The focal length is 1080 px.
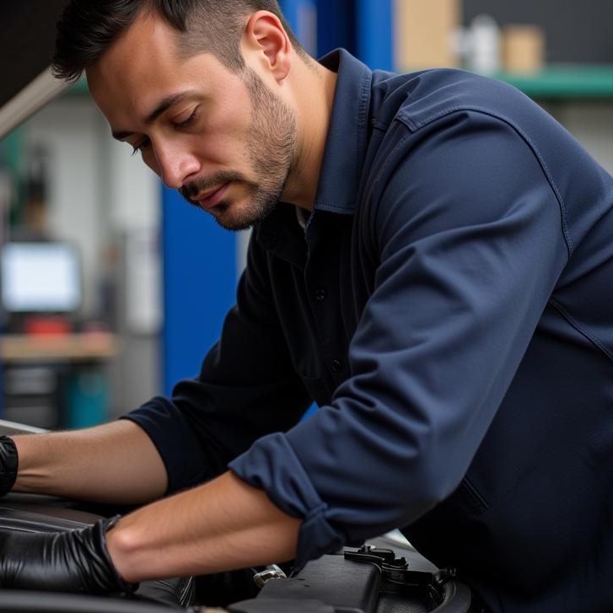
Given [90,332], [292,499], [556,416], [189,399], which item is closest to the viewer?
[292,499]

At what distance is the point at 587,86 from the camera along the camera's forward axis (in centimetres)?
764

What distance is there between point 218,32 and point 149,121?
11 cm

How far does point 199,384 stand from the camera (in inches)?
56.7

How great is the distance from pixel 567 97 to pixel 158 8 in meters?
7.67

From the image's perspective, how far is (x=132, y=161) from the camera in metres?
9.08

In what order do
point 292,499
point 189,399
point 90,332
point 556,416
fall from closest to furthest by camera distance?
point 292,499 < point 556,416 < point 189,399 < point 90,332

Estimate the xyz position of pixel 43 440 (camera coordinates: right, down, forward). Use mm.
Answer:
(-331, 169, 1357)

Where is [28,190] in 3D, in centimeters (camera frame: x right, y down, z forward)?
(-177, -74, 684)

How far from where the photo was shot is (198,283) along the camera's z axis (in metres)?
3.08

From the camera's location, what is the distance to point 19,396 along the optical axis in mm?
5754

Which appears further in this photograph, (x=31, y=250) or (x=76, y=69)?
(x=31, y=250)

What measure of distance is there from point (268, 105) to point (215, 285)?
78.5 inches

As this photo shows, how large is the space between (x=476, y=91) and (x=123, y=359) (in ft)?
21.7

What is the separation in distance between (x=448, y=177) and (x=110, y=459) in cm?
63

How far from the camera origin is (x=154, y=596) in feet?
3.44

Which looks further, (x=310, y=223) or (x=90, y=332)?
(x=90, y=332)

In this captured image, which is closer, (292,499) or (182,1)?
(292,499)

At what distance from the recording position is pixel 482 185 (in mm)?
935

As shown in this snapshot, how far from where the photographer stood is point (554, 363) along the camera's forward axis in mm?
1051

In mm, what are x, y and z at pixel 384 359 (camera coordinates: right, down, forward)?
(61, 42, 859)

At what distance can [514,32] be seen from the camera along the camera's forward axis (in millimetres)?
7572

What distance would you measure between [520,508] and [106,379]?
592cm
